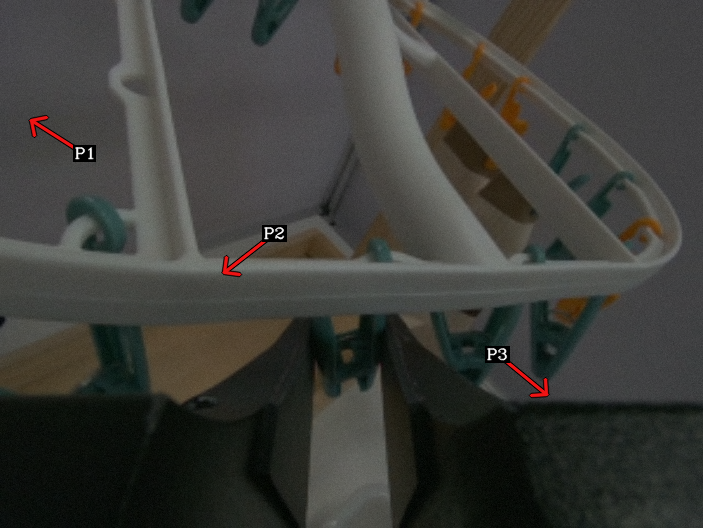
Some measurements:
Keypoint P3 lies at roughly 72 centimeters from the camera.
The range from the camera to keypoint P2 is 8 centimeters.
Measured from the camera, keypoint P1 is 40 centimeters away.
